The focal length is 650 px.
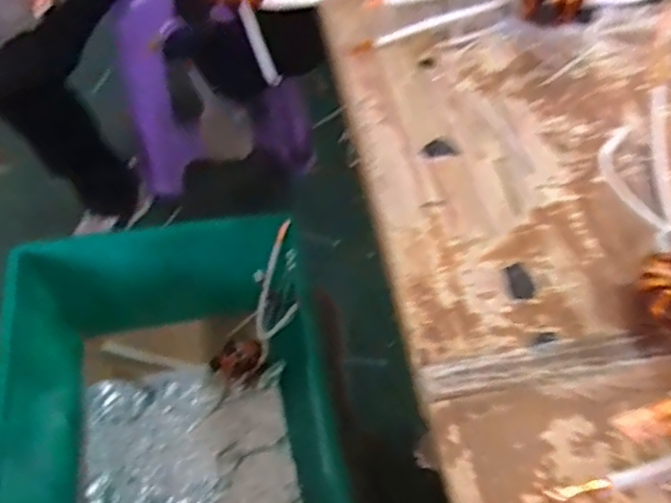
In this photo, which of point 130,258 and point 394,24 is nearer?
point 394,24

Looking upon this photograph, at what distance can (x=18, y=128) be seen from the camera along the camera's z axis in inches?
52.29

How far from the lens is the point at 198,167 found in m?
1.509

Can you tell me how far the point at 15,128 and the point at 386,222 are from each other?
1036mm

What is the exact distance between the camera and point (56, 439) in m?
1.013

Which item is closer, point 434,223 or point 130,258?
point 434,223

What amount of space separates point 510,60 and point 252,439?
0.678 m

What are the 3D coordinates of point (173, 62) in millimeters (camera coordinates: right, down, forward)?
(-297, -348, 1323)

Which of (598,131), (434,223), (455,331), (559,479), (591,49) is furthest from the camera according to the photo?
(591,49)

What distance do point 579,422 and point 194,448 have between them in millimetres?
742

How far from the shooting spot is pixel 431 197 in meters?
0.543

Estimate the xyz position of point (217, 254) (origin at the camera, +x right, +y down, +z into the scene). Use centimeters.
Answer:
(-18.6, 1.0, 108.4)

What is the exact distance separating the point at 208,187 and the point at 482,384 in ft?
3.798

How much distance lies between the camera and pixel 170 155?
1.486 meters

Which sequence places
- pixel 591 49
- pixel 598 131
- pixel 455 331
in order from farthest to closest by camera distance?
pixel 591 49 → pixel 598 131 → pixel 455 331

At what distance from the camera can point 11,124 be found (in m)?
1.322

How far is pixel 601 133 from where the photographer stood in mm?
593

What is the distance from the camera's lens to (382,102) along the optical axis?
62.6 cm

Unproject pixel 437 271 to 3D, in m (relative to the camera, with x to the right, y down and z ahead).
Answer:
(0.079, 0.016, 0.491)

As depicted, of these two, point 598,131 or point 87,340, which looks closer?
point 598,131

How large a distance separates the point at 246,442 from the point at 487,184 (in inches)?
25.40

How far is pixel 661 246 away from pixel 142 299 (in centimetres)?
86.3

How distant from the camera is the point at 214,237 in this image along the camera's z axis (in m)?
1.060
